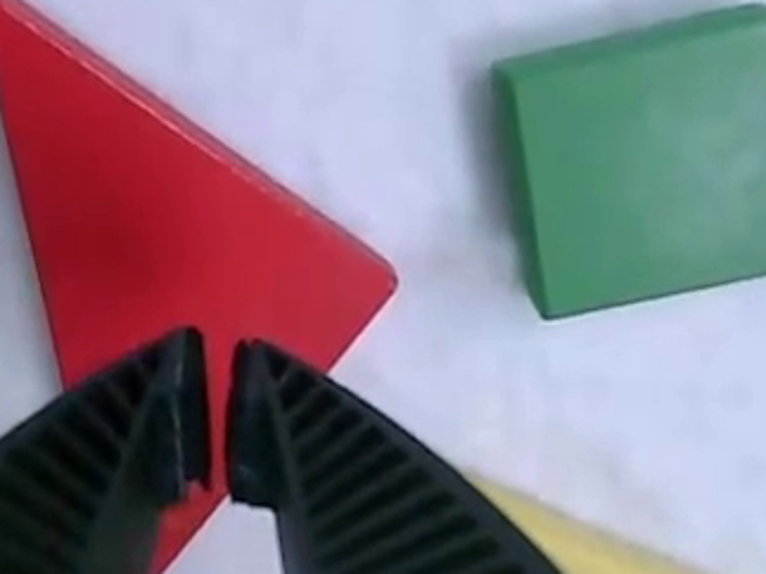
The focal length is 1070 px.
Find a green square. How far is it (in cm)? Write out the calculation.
Position in the image: (650, 155)
Edges: (629, 29), (683, 294)
Size in pixels = sqrt((683 - 629)^2 + (294 - 29)^2) = 270 px
Actual size ≈ 3.6 cm
Depth = focal length * actual size / size in pixels = 1070 * 3.6 / 270 = 14.3 cm
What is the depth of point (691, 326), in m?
0.156
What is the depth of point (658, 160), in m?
0.139
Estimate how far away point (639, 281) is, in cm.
14.4
